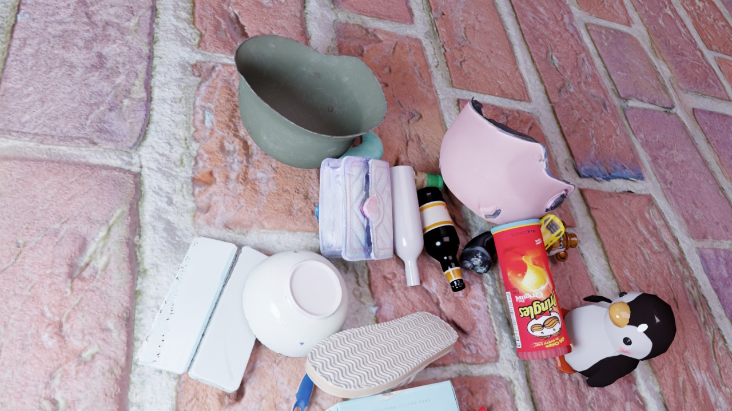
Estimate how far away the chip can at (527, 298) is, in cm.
85.3
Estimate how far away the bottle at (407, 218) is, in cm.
86.6
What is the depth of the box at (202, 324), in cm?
70.8
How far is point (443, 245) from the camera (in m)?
0.86
